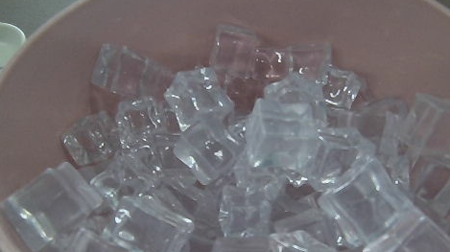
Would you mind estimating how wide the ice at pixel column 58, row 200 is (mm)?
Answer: Approximately 20 mm
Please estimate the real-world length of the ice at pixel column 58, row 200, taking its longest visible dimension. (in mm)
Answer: Approximately 30 mm
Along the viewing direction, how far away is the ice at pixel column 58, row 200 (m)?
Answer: Approximately 0.150 m
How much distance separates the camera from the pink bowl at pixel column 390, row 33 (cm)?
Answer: Approximately 20.8 cm
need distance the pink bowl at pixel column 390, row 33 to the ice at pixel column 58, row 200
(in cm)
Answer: Approximately 16.1 cm
